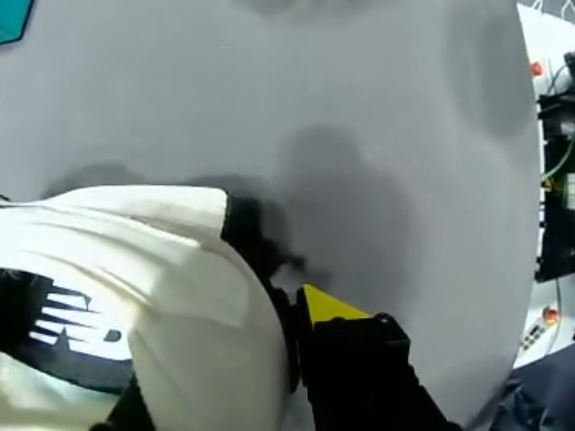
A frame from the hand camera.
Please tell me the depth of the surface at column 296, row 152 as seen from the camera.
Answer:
28.7 centimeters.
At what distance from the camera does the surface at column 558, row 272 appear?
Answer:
54.9 centimeters.
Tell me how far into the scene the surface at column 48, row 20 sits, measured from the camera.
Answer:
25.9 centimeters.
